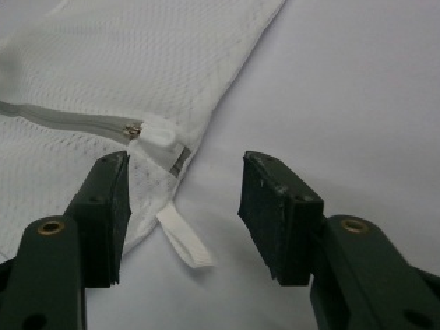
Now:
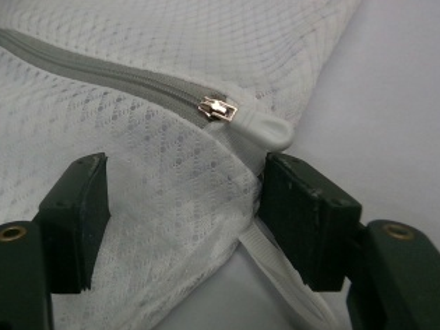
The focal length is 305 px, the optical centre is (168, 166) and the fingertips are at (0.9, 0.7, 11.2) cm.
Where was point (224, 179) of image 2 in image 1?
[144, 176]
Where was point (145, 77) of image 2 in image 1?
[96, 120]
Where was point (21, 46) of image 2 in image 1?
[32, 114]
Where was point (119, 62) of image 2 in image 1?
[85, 112]
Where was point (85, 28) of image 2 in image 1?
[69, 93]
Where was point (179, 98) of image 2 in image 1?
[112, 129]
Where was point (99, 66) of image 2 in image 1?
[73, 118]
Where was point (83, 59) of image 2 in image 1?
[66, 115]
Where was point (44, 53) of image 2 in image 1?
[44, 116]
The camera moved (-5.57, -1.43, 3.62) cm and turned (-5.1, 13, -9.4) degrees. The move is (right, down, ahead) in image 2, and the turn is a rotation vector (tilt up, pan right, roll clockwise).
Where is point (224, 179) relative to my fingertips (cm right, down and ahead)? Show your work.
Same point in image 1: (144, 176)
Lens distortion: small
With the camera's turn undone = (144, 176) rotated by (5.1, -13, 9.4) degrees = (73, 139)
Shift in x = 73 - 224 = -151 px
Pixels from centre = 73 - 168 = -95 px
Depth = (focal length * move right - pixels from centre * move ahead) / shift = (305 * (-5.57) - (-95) * 3.62) / (-151) = (-1698.85 - (-343.9)) / (-151) = -1354.95 / (-151) = 9.0 cm
Right of the camera = (x - centre x) * depth / focal length = (224 - 168) * 9.0 / 305 = 1.7 cm
Down from the camera = (y - centre y) * depth / focal length = (179 - 166) * 9.0 / 305 = 0.4 cm
From the fingertips = (right, down, depth) - fingertips = (1.7, 0.4, 9.0) - (0.9, 0.7, 11.2) = (0.8, -0.3, -2.2) cm
If I closed now, would that point be between the fingertips? yes
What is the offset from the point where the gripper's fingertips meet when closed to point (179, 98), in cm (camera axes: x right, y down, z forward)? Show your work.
Same point in image 1: (112, 129)
Lens distortion: small
With the camera's turn undone = (112, 129) rotated by (5.1, -13, 9.4) degrees = (45, 82)
Shift in x = 45 - 179 = -134 px
Pixels from centre = 45 - 168 = -123 px
Depth = (focal length * move right - pixels from centre * move ahead) / shift = (305 * (-5.57) - (-123) * 3.62) / (-134) = (-1698.85 - (-445.26)) / (-134) = -1253.59 / (-134) = 9.4 cm
Right of the camera = (x - centre x) * depth / focal length = (179 - 168) * 9.4 / 305 = 0.3 cm
Down from the camera = (y - centre y) * depth / focal length = (98 - 166) * 9.4 / 305 = -2.1 cm
From the fingertips = (right, down, depth) - fingertips = (0.3, -2.1, 9.4) - (0.9, 0.7, 11.2) = (-0.6, -2.8, -1.8) cm
If I closed now, would that point be between the fingertips? no
